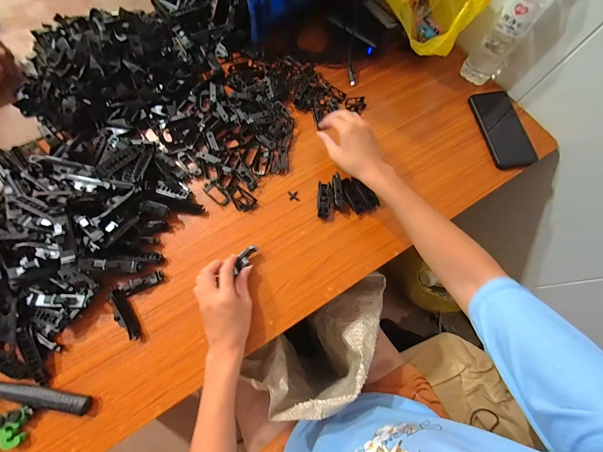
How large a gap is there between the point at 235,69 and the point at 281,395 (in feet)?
1.949

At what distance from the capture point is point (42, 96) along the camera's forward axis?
495 millimetres

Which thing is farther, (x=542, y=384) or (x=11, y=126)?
(x=11, y=126)

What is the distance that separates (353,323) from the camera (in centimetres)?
46.4

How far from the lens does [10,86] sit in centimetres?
52.7

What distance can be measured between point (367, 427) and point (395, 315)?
71.6 cm

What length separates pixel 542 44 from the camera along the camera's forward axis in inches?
19.79

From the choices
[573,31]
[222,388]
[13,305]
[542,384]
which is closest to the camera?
[542,384]

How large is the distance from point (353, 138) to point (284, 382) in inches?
15.03

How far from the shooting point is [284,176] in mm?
477

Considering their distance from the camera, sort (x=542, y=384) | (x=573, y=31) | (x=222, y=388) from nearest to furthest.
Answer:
(x=542, y=384) → (x=222, y=388) → (x=573, y=31)

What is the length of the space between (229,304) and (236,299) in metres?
0.013

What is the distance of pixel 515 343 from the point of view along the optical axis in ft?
0.844

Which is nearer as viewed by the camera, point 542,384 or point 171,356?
point 542,384

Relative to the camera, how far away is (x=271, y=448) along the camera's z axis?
0.479m

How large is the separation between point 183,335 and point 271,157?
0.324 m

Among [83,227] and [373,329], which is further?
[373,329]

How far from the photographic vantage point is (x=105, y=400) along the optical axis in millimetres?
356

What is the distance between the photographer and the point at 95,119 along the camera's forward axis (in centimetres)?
47.9

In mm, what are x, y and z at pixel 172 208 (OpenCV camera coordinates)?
(-212, -29, 441)

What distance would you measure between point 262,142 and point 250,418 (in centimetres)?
51.0

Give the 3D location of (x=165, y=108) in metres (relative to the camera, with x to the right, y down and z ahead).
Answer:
(-0.251, -0.218, 0.494)

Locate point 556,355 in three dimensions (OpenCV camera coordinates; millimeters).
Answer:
(216, 110, 226)
